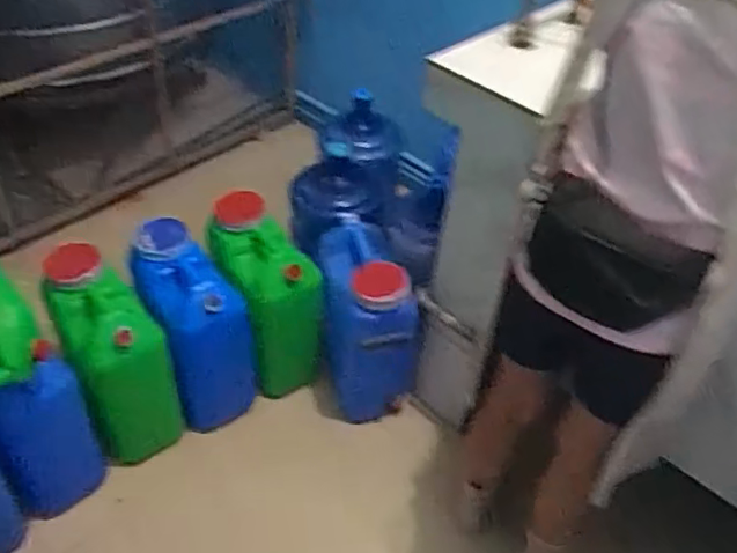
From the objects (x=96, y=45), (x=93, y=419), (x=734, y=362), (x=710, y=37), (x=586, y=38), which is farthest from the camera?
(x=96, y=45)

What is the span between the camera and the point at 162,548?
153.8cm

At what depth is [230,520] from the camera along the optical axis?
5.253 feet

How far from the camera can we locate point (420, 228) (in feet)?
5.533

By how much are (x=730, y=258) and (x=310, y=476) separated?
44.14 inches

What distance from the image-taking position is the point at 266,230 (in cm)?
167.7

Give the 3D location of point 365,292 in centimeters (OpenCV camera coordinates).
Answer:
(-0.7, 3.4, 151.6)

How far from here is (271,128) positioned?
106.82 inches

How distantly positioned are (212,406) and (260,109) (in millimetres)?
1456

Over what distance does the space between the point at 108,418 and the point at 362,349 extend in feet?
1.800

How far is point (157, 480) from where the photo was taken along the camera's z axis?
63.58 inches

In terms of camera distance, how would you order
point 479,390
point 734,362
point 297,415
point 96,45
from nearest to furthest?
point 734,362 < point 479,390 < point 297,415 < point 96,45

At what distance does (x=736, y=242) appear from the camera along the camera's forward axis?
0.812 metres

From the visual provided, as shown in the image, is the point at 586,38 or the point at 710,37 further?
the point at 586,38

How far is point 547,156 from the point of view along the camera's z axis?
3.235 ft

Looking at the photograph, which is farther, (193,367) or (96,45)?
(96,45)

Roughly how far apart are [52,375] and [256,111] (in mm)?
1661

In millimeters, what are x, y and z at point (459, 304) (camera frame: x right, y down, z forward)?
(193, 60, 1479)

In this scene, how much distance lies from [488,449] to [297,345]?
48.2 cm

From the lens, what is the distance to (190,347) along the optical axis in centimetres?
152.5

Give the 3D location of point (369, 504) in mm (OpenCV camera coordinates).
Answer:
(3, 531, 1632)

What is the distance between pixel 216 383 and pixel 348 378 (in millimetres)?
304
